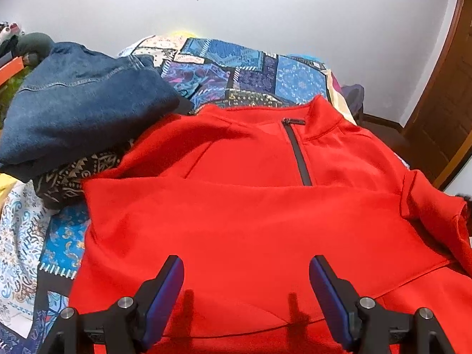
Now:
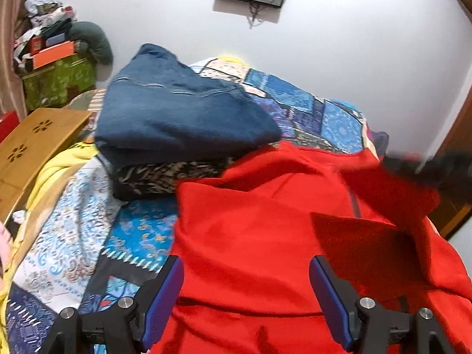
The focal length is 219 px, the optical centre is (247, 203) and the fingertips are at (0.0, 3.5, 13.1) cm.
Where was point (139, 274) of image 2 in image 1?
[68, 285]
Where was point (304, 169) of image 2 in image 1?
[225, 134]
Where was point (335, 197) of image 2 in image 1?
[273, 162]
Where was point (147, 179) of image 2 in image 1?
[59, 185]
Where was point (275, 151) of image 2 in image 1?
[178, 120]
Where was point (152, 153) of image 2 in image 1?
[44, 159]
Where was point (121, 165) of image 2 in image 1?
[29, 179]
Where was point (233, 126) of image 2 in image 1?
[119, 104]
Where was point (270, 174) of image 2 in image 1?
[180, 149]
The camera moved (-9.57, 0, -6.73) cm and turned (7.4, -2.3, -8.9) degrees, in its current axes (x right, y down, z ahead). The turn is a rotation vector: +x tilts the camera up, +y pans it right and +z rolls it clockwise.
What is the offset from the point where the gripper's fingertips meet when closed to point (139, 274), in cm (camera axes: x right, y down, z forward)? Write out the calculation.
Same point in image 1: (68, 285)
Lens distortion: too large to triangulate
Depth by eye ≈ 26.5 cm
Right of the camera ≈ -14.9 cm
Down from the camera ≈ 9.8 cm
From the fingertips = (right, down, depth) - fingertips = (-14.9, 9.8, 26.5) - (0.0, 3.5, 13.1) = (-14.9, 6.3, 13.4) cm
Between the fingers? no
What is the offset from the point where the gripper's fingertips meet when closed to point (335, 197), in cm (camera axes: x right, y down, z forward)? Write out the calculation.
Same point in image 1: (273, 162)
Lens distortion: too large to triangulate
Depth by eye ≈ 33.0 cm
Right of the camera ≈ 14.1 cm
Down from the camera ≈ -1.0 cm
From the fingertips = (right, down, depth) - fingertips = (14.1, -1.0, 33.0) - (0.0, 3.5, 13.1) = (14.1, -4.5, 19.9) cm
Between the fingers? no
